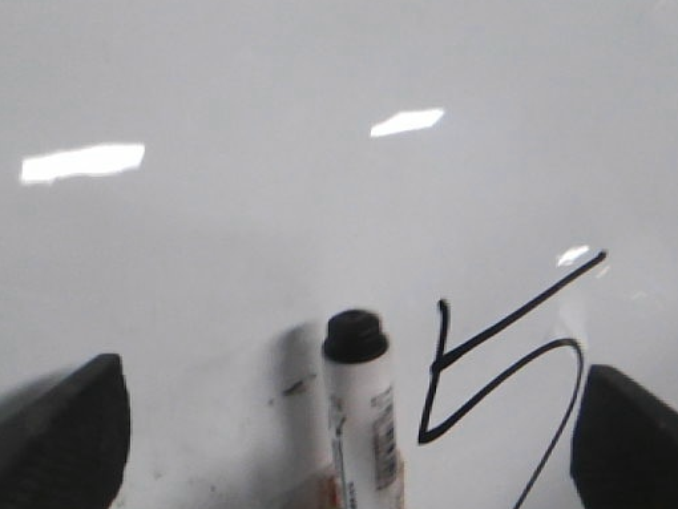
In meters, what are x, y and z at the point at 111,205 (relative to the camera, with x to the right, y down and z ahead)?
(-0.046, -0.010, 0.135)

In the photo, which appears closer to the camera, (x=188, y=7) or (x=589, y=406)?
(x=589, y=406)

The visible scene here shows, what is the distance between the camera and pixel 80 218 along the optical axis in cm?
13.2

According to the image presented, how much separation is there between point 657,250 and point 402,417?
0.485ft

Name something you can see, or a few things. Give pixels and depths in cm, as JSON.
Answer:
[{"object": "marker", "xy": [364, 433], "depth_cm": 16.7}]

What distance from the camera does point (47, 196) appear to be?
12.8cm

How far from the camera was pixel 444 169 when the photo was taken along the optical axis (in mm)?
188

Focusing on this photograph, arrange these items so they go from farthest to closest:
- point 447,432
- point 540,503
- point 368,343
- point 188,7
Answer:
point 540,503
point 447,432
point 368,343
point 188,7

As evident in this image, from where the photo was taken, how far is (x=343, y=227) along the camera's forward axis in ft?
0.565

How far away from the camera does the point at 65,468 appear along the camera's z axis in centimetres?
9.2

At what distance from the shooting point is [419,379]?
20.6 cm

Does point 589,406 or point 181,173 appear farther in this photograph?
point 181,173

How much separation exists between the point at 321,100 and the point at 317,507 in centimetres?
11.5

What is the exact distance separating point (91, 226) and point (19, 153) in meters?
0.020

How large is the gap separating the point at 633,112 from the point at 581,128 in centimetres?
3.2

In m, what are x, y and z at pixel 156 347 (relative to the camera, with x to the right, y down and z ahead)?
(-0.041, 0.021, 0.150)

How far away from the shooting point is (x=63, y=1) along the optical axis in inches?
4.66

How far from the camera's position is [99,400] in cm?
10.1
